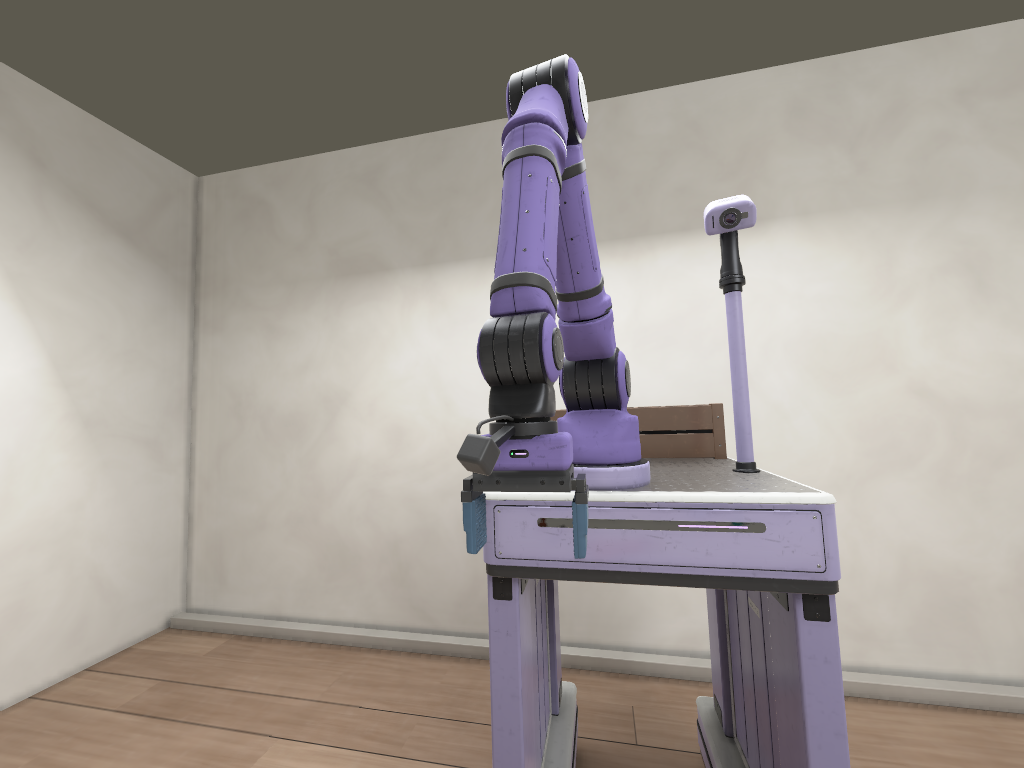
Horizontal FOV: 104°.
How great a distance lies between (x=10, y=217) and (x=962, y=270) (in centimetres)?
386.2

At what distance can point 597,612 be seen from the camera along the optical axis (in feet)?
5.914

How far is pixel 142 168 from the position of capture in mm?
2162

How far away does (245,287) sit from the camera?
2336 mm

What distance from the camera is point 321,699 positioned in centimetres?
157.8

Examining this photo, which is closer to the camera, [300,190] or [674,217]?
[674,217]

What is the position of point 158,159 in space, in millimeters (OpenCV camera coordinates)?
(-1970, -1251, 2245)

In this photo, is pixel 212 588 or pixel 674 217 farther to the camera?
pixel 212 588

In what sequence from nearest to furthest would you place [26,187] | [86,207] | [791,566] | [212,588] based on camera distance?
[791,566]
[26,187]
[86,207]
[212,588]

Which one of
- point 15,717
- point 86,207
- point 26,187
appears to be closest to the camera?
point 15,717

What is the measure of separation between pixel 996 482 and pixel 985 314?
646 mm

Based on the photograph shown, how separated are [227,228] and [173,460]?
1372 mm

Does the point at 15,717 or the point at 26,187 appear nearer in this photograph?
the point at 15,717

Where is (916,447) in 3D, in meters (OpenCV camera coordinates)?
(1.596, 0.251, 1.590)

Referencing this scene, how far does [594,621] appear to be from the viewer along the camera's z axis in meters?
1.803

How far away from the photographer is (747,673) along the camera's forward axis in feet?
3.134

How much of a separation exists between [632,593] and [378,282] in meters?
1.959

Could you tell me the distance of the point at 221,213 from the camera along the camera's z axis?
7.908 ft

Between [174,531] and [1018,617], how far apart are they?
381.5 cm

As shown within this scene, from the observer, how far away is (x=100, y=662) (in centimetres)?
187.5

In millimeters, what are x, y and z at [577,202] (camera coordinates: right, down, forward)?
(101, -279, 620)

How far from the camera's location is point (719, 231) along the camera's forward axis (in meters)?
0.842

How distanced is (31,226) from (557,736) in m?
2.798
